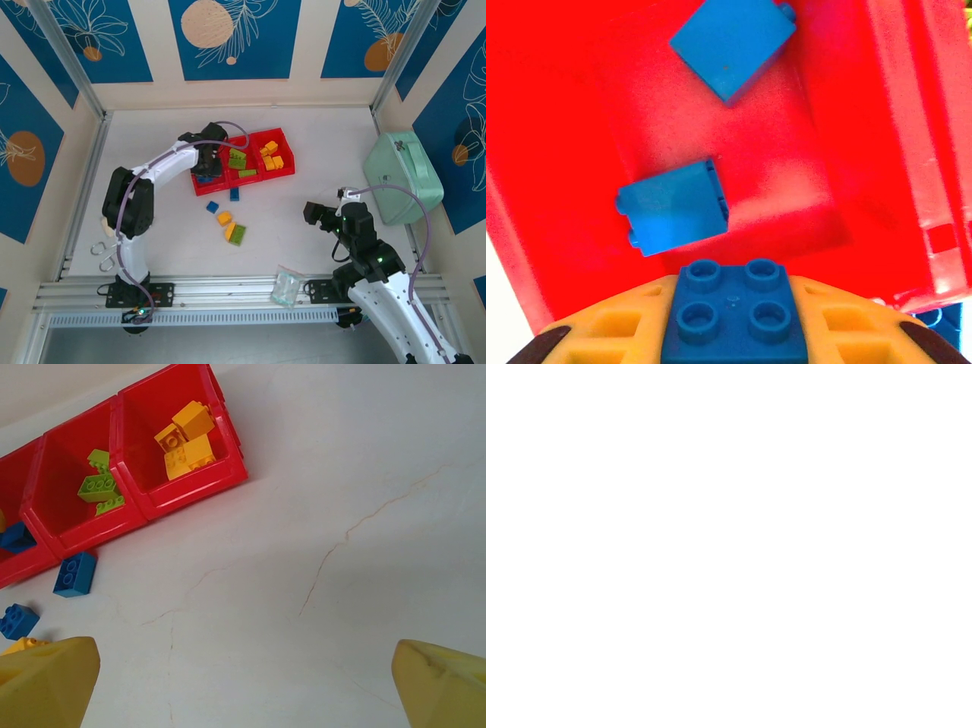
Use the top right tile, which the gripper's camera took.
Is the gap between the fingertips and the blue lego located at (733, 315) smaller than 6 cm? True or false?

True.

